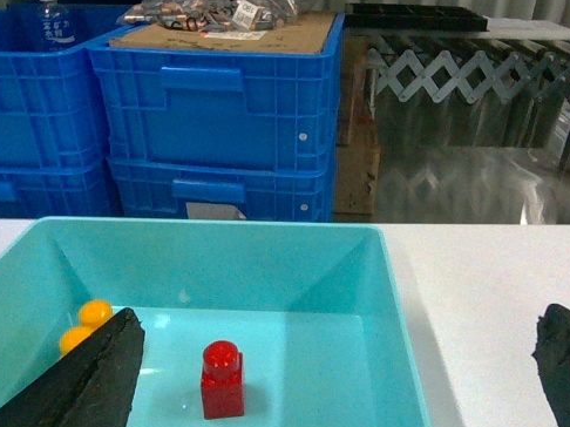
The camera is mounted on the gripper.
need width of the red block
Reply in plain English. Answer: Something like 0.030 metres.
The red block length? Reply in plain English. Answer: Maybe 0.060 metres.
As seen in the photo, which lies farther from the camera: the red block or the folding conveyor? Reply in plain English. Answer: The folding conveyor is further.
